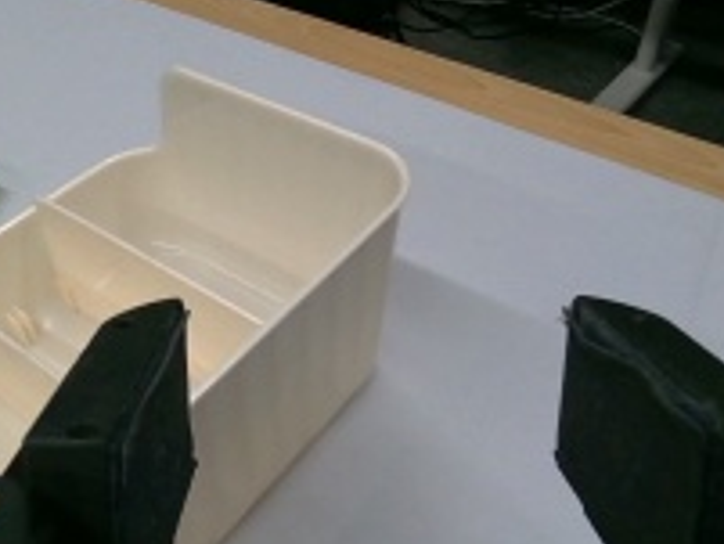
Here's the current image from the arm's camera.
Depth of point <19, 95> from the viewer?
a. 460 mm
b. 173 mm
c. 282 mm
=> a. 460 mm
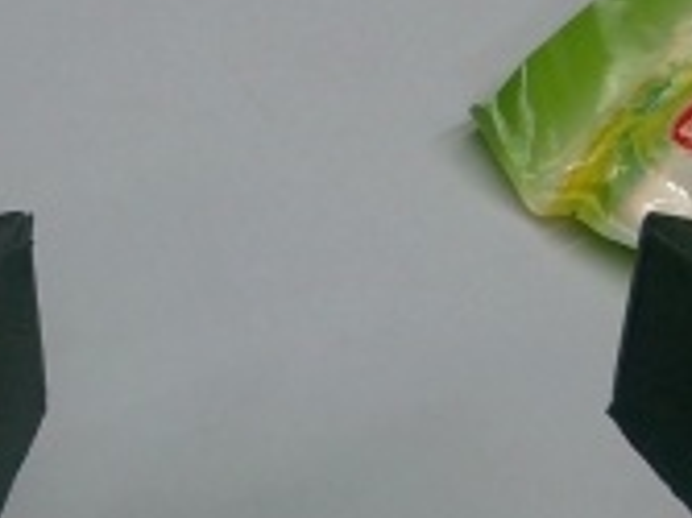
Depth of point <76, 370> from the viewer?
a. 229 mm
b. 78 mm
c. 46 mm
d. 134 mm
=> a. 229 mm
